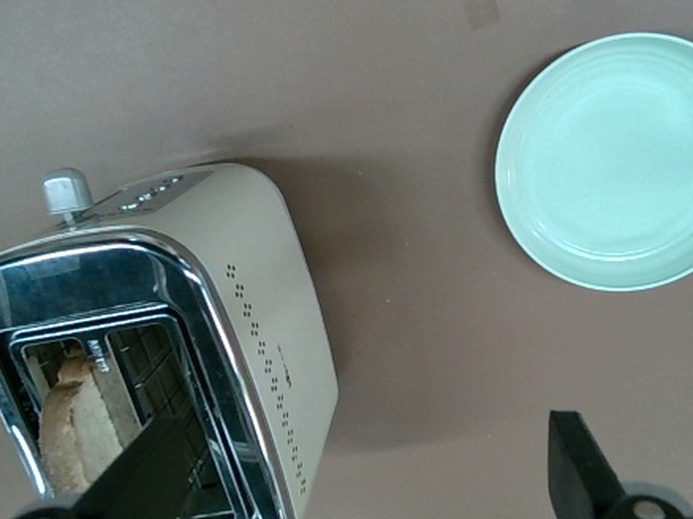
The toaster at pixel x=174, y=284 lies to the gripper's left.
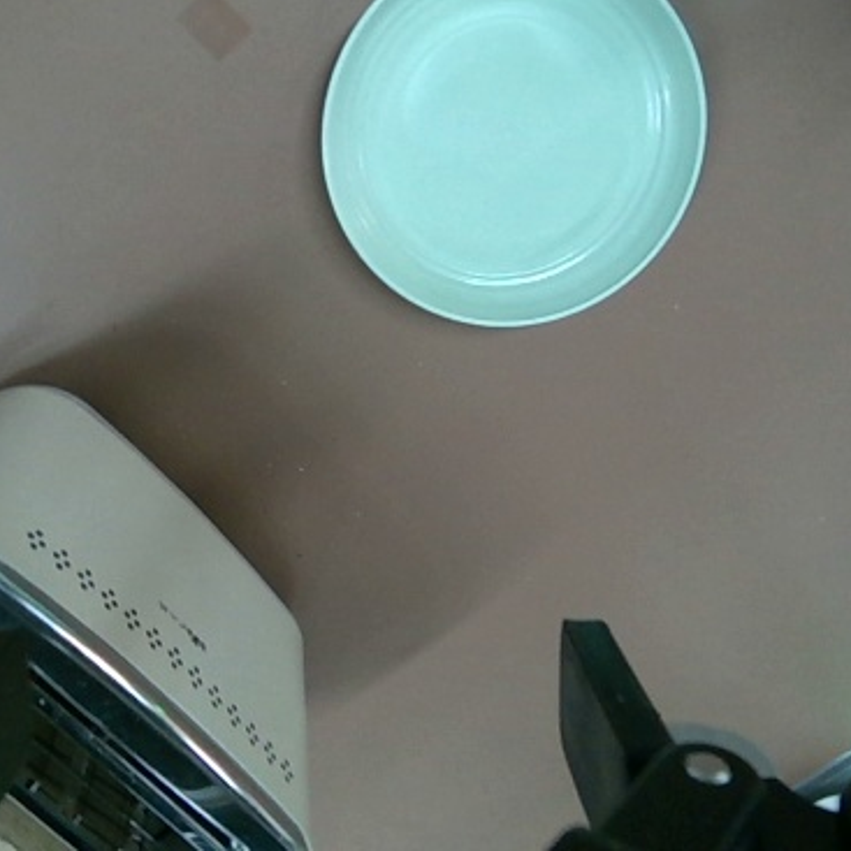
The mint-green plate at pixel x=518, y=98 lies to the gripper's right.
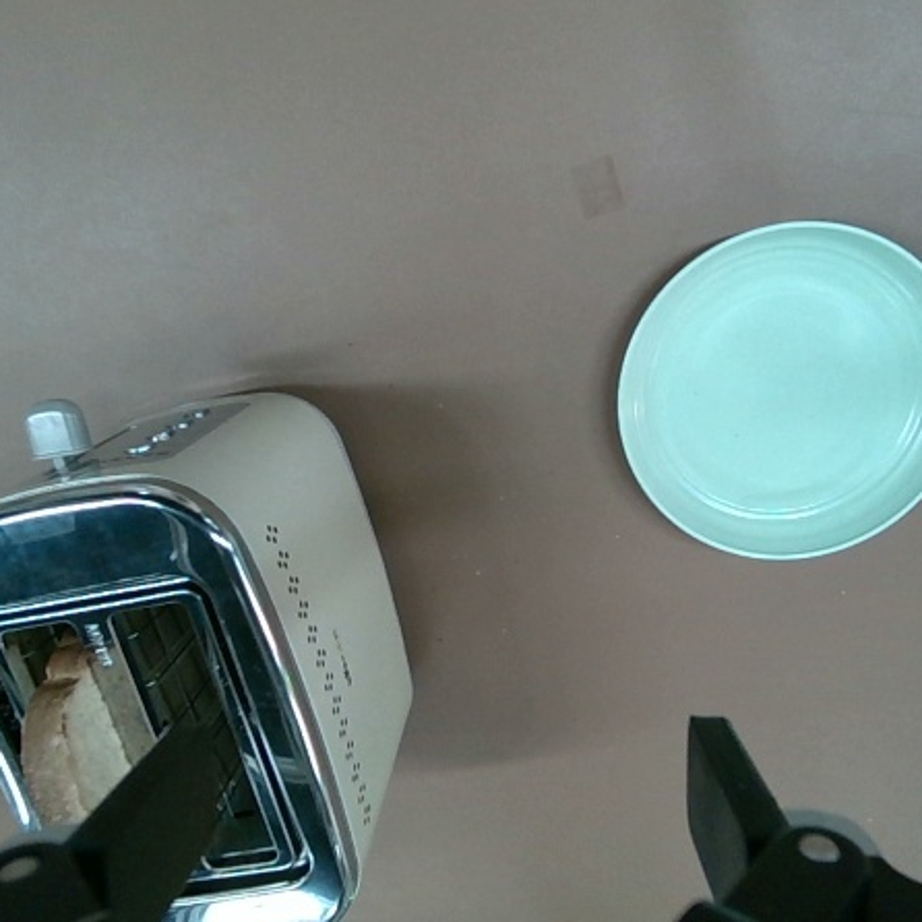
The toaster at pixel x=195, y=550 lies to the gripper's left.
